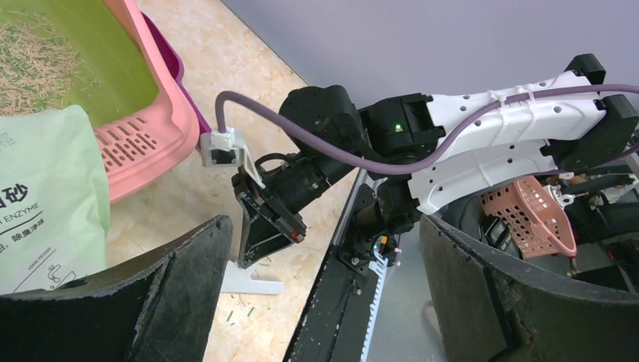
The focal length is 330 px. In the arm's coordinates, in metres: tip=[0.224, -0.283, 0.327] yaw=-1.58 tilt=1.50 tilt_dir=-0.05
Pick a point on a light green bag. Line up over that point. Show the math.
Light green bag: at (54, 184)
Spot straight below the gripper: (166, 331)
Gap right in the picture ≈ -0.127 m
Gap up in the picture ≈ 0.056 m
Picture right, in the arm's axes = (cos(yaw), sin(yaw)) = (cos(-1.58), sin(-1.58)) = (-0.009, -1.000)
Picture up, in the arm's axes = (-sin(yaw), cos(yaw)) = (1.000, -0.009)
Move = gap right × picture right + gap up × picture up = -0.127 × (-0.009, -1.000) + 0.056 × (1.000, -0.009) = (0.057, 0.126) m
Target = tip + move = (0.224, -0.283) + (0.057, 0.126) = (0.281, -0.157) m
Length of the move = √(0.057² + 0.126²) = 0.138 m
Lined up before moving (within 0.02 m)? 0.138 ≥ 0.02, so no
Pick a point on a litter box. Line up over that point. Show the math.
Litter box: at (127, 92)
Spot straight below the gripper: (166, 331)
Gap right in the picture ≈ -0.135 m
Gap up in the picture ≈ 0.279 m
Picture right, in the arm's axes = (cos(yaw), sin(yaw)) = (cos(-1.58), sin(-1.58)) = (-0.009, -1.000)
Picture up, in the arm's axes = (-sin(yaw), cos(yaw)) = (1.000, -0.009)
Move = gap right × picture right + gap up × picture up = -0.135 × (-0.009, -1.000) + 0.279 × (1.000, -0.009) = (0.280, 0.132) m
Target = tip + move = (0.224, -0.283) + (0.280, 0.132) = (0.504, -0.151) m
Length of the move = √(0.280² + 0.132²) = 0.310 m
Lined up before moving (within 0.02 m)? 0.310 ≥ 0.02, so no
